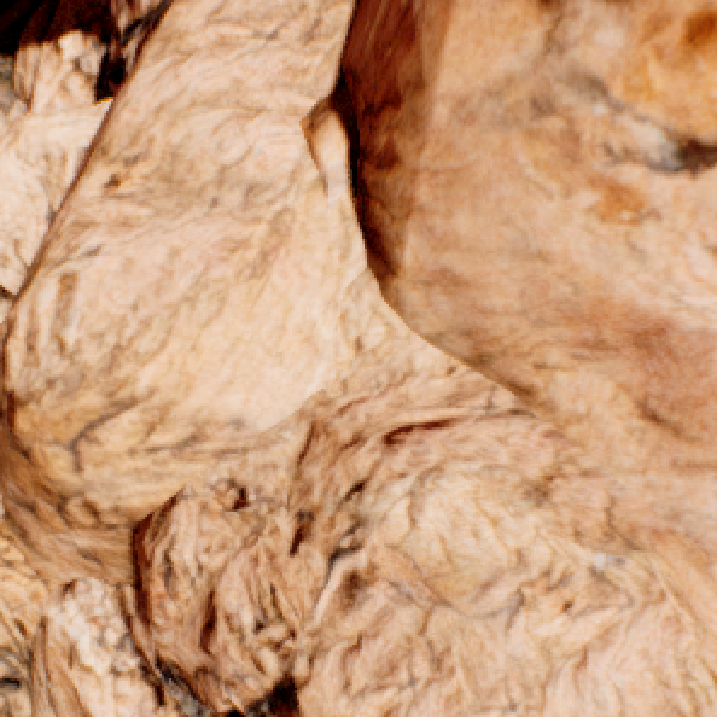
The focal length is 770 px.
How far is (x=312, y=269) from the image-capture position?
746 cm

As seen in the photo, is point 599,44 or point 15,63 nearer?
point 599,44

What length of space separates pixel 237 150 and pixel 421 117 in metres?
2.19

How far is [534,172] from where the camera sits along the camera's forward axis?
6179mm

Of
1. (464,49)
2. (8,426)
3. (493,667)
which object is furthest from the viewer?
(8,426)

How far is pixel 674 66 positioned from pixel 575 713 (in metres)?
4.32

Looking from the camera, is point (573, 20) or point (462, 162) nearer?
point (573, 20)

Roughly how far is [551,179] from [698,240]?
114 cm

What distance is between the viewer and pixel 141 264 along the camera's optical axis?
7287 millimetres

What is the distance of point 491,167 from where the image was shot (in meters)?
6.37

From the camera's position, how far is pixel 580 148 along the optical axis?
19.6 ft

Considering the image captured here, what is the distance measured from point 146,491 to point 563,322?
396cm

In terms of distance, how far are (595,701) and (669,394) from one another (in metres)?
2.48

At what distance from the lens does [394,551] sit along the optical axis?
5.60 meters

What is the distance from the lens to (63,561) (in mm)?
8077

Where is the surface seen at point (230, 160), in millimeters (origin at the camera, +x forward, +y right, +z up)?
(7971, -1319, 1963)

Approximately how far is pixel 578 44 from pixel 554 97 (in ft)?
1.21

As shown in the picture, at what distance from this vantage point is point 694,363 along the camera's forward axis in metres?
6.09

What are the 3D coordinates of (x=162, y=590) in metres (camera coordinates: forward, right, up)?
(6.54, -1.74, -2.06)

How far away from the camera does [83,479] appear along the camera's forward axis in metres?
6.88

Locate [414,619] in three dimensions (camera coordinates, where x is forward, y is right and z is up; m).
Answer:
(5.33, 0.38, -1.85)

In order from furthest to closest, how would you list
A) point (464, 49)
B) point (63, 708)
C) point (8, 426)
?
point (63, 708) > point (8, 426) > point (464, 49)

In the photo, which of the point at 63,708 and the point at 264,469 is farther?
the point at 63,708
